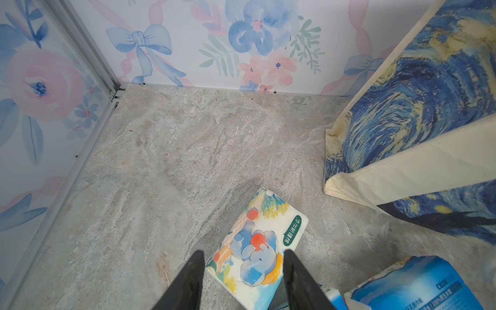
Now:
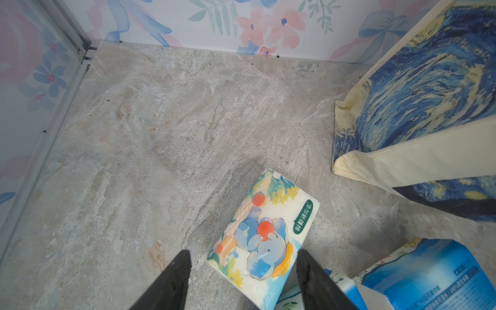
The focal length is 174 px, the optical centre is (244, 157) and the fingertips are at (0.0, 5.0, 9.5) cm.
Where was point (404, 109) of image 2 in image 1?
[374, 135]
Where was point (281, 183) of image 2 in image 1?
[273, 200]
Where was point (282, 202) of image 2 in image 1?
[273, 216]
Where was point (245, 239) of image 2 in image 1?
[239, 248]
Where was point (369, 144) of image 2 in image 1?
[351, 166]
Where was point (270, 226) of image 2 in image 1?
[262, 238]
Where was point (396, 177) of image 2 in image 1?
[377, 195]
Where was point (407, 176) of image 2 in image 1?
[386, 194]
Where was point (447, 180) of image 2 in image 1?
[418, 196]
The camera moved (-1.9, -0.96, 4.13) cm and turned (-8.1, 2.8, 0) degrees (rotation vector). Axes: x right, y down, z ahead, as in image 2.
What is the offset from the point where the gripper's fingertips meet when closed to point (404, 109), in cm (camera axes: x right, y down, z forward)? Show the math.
In image 1: (374, 135)
Lens distortion: small
With the camera's turn undone = (374, 135) rotated by (8.1, -2.8, 0) degrees = (365, 111)
Shift in x = 365 - 404 = -39 px
Pixels from centre = 365 - 244 = 121 px
Depth = (focal length × move right - pixels from centre × move ahead) / shift = (174 × (-1.9) - 121 × 4.13) / (-39) = (-330.6 - 499.73) / (-39) = -830.33 / (-39) = 21.3 cm
Right of the camera ≈ 19.7 cm
Down from the camera ≈ -5.6 cm
From the fingertips = (right, down, depth) - fingertips = (19.7, -5.6, 21.3) - (0.0, 5.0, 9.5) = (19.7, -10.6, 11.8) cm
Between the fingers? no
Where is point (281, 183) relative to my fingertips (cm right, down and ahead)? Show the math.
In image 1: (273, 200)
Lens distortion: small
With the camera's turn undone = (273, 200) rotated by (8.1, -2.8, 0) degrees = (264, 174)
Shift in x = 264 - 281 = -17 px
Pixels from centre = 264 - 244 = 20 px
Depth = (focal length × move right - pixels from centre × move ahead) / shift = (174 × (-1.9) - 20 × 4.13) / (-17) = (-330.6 - 82.6) / (-17) = -413.2 / (-17) = 24.3 cm
Right of the camera ≈ 5.3 cm
Down from the camera ≈ 3.4 cm
From the fingertips = (right, down, depth) - fingertips = (5.3, 3.4, 24.3) - (0.0, 5.0, 9.5) = (5.3, -1.6, 14.8) cm
Between the fingers? no
